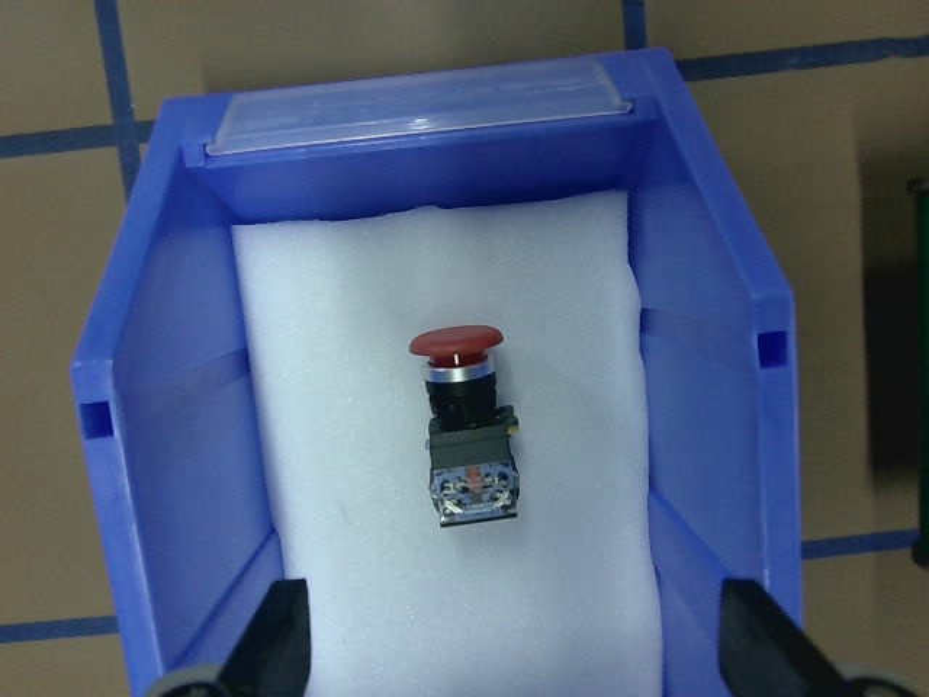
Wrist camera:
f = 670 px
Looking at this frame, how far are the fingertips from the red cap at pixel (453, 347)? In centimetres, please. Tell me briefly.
11.8 centimetres.
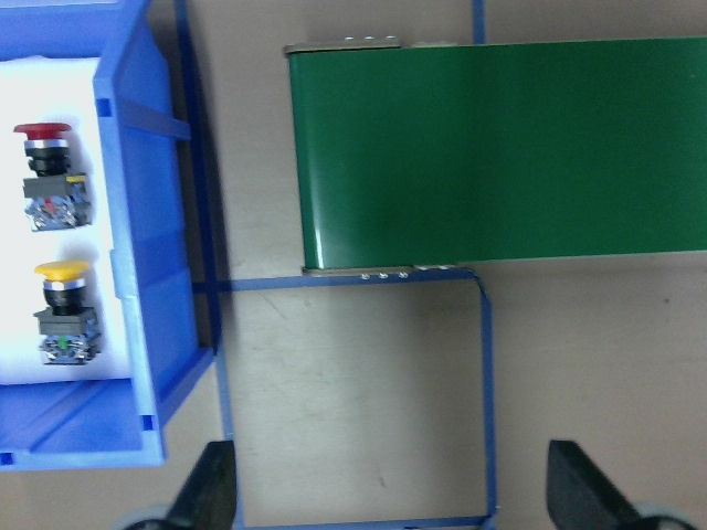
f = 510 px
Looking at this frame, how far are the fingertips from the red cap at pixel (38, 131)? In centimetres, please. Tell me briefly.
35.3 centimetres.
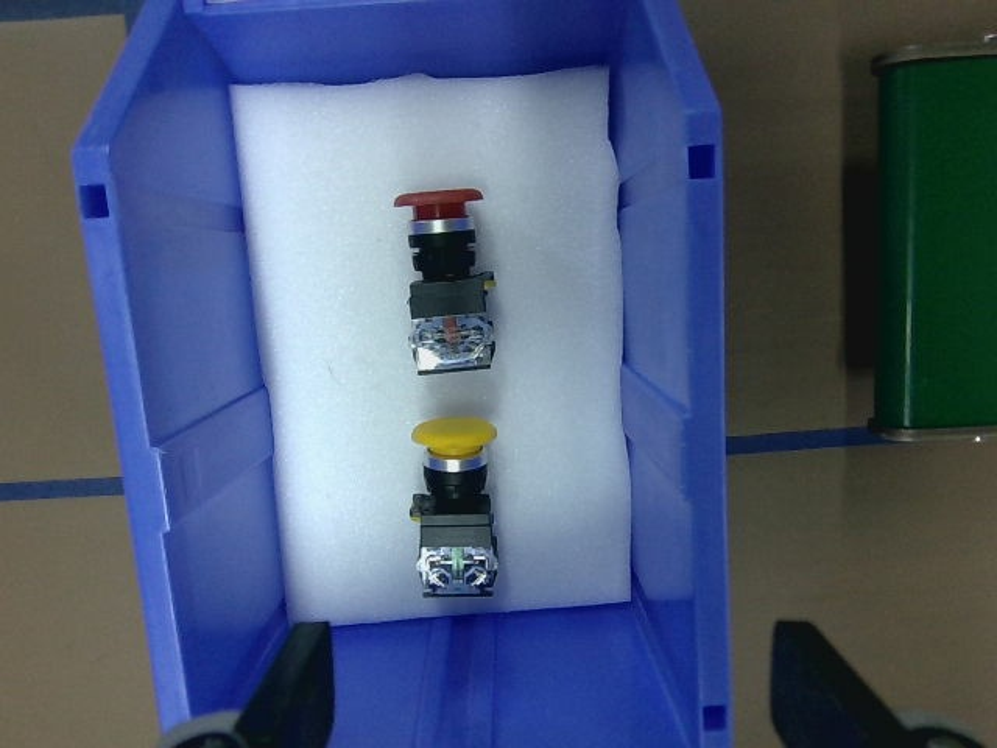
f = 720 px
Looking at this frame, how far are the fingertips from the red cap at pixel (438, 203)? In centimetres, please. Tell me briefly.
19.4 centimetres.
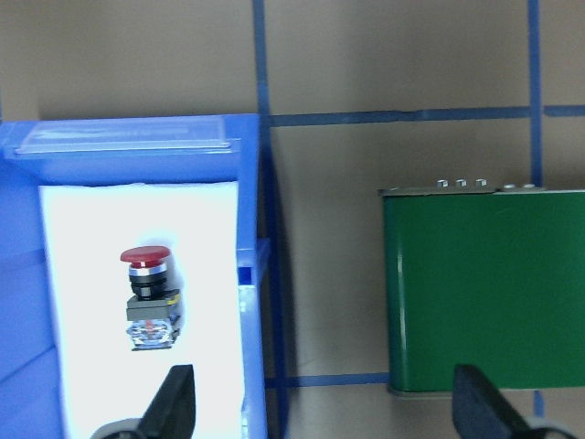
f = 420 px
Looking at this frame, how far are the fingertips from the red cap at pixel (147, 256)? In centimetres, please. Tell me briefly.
20.5 centimetres.
